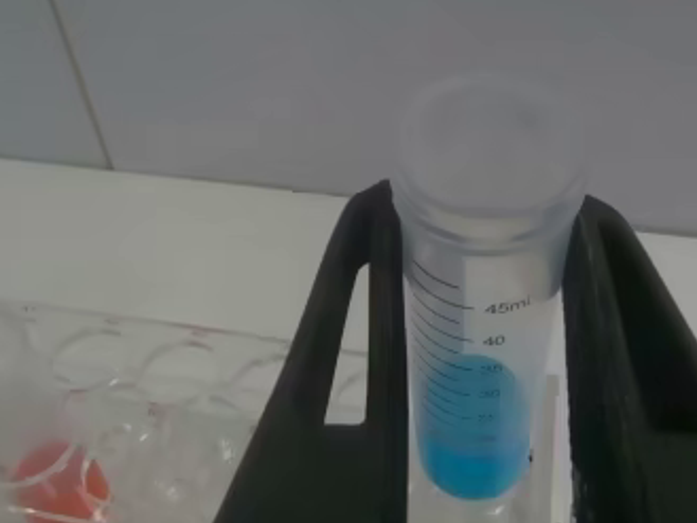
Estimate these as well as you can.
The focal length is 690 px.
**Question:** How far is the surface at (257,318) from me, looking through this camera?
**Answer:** I'd say 372 millimeters.

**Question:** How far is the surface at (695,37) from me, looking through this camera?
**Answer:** I'd say 321 millimeters.

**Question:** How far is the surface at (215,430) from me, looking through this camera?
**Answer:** I'd say 301 millimeters.

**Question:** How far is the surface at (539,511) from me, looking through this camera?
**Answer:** I'd say 274 millimeters.

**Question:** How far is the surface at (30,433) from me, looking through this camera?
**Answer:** I'd say 225 millimeters.

